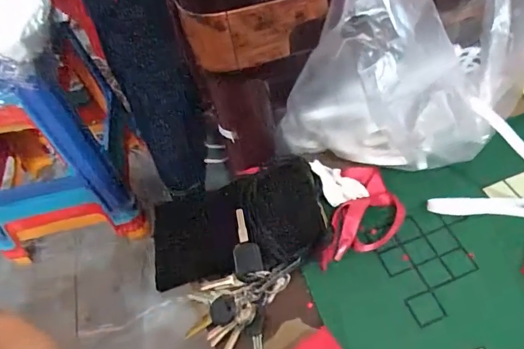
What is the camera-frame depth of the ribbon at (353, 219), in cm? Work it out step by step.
Edge pixels: (352, 166), (325, 270)
True size parallel to the image plane ≈ 12.1 cm
Apparent size = √((352 − 325)² + (270 − 166)²) = 107 px
Focal length ≈ 420 px
Depth = focal length × true size / apparent size = 420 × 12.1 / 107 = 47.5 cm
